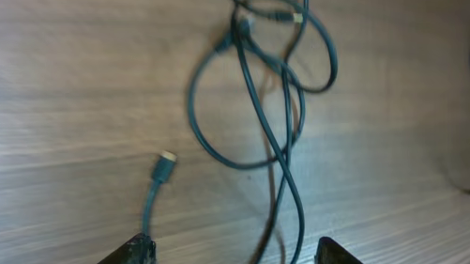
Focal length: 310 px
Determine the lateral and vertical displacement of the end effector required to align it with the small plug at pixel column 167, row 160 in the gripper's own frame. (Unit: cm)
Left 6.3 cm, then down 6.3 cm
